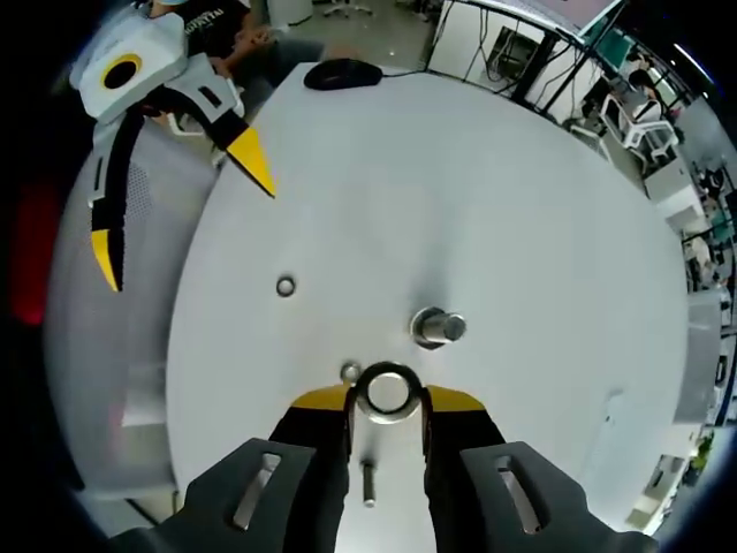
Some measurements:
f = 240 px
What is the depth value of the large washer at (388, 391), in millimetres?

197

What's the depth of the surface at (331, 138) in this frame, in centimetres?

24.6

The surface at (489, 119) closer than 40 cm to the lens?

Yep

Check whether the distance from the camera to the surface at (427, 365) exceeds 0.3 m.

Nope

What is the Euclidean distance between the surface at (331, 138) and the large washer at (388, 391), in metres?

0.272

